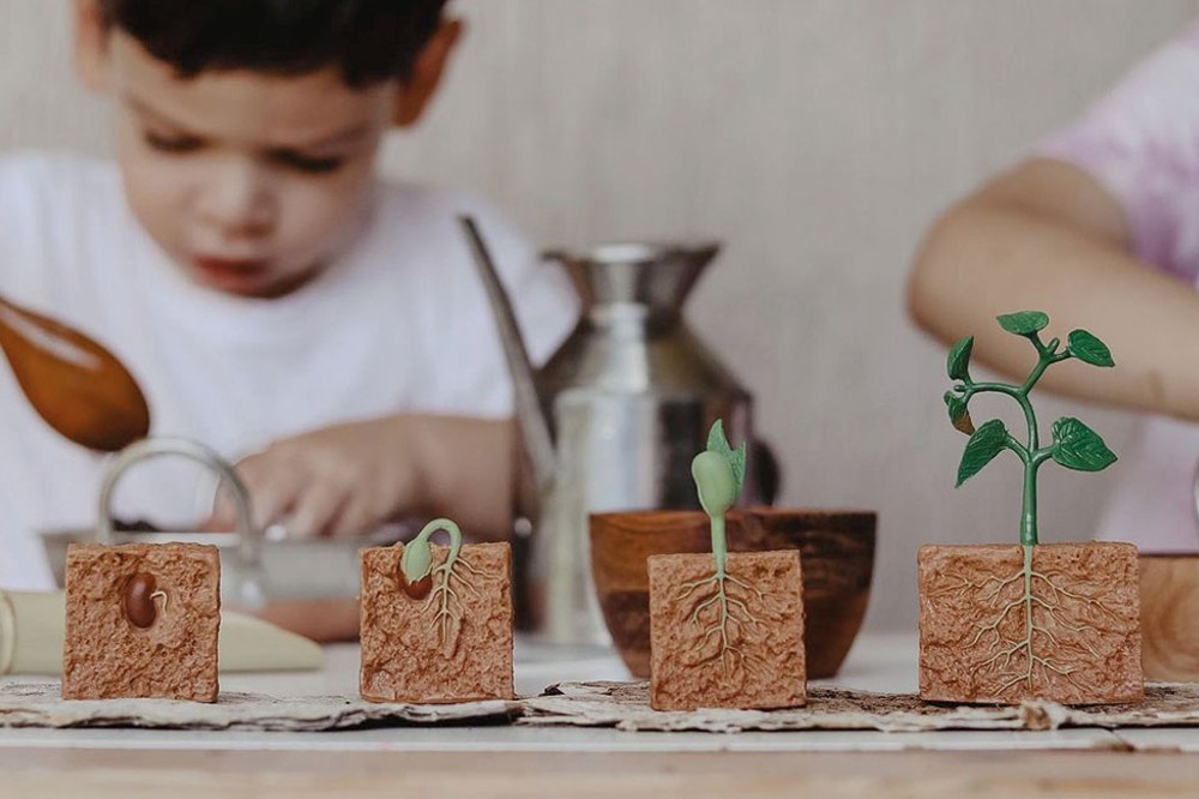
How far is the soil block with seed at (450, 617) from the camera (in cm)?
75.8
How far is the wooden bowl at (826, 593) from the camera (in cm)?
85.5
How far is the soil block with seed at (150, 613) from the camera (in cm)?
76.1
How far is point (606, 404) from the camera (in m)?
1.03
